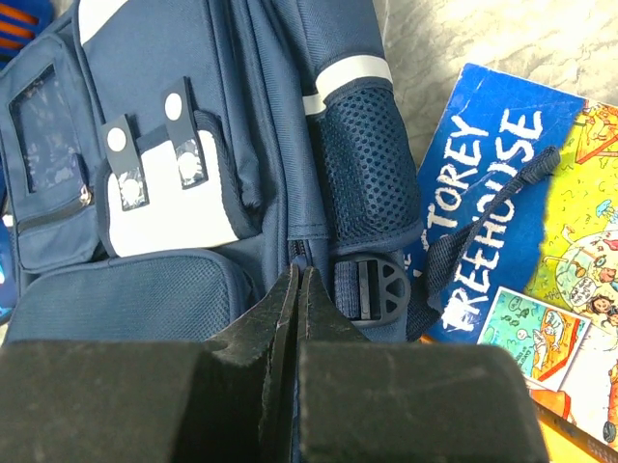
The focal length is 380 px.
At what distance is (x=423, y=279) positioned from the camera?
0.189 metres

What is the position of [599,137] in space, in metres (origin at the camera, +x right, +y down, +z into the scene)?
(0.114, -0.037, 0.151)

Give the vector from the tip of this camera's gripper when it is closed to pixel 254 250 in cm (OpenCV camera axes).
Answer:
(-2.5, -0.9, 3.2)

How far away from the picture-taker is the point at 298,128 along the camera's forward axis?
0.162m

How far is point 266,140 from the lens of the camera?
170 mm

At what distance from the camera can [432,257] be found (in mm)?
186

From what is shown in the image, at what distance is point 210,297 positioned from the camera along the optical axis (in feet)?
0.590

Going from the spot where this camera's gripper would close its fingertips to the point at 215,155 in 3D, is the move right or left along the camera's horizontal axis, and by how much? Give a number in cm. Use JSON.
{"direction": "left", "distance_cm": 4.2}

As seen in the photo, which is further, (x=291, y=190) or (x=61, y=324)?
(x=61, y=324)

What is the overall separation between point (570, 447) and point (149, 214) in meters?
0.245

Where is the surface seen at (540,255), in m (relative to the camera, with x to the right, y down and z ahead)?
(0.101, 0.012, 0.170)

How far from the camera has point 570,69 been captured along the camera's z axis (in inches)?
6.80

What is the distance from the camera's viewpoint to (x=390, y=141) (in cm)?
15.2

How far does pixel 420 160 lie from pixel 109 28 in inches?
7.62

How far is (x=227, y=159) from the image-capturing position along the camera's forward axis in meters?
0.174

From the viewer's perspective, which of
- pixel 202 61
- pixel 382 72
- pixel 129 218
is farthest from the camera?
pixel 129 218

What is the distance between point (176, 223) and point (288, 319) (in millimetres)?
137

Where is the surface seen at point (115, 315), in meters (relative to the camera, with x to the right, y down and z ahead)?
(-0.116, 0.050, 0.217)

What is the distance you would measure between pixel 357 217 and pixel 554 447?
0.482 feet

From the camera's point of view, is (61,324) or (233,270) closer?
(233,270)

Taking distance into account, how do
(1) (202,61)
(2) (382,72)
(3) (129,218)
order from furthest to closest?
(3) (129,218) → (1) (202,61) → (2) (382,72)

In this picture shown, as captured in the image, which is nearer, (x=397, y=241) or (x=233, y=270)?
(x=397, y=241)

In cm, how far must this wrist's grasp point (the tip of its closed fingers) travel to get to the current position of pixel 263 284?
3.7

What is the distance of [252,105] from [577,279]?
163 mm

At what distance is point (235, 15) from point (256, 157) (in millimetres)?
66

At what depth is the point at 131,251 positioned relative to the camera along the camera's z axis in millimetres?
226

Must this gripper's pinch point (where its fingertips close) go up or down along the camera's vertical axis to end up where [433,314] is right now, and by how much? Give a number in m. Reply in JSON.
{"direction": "down", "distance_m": 0.025}
